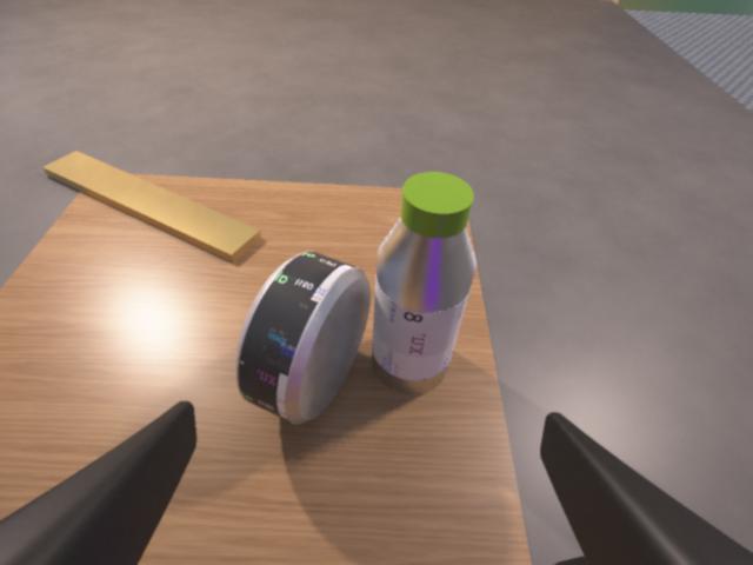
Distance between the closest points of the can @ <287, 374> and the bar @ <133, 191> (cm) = 9 cm
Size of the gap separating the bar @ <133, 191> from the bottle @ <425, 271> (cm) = 13 cm
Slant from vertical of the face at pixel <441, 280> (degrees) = 24°
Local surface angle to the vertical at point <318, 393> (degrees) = 0°
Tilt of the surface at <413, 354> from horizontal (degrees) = 90°
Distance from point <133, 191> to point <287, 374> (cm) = 27 cm
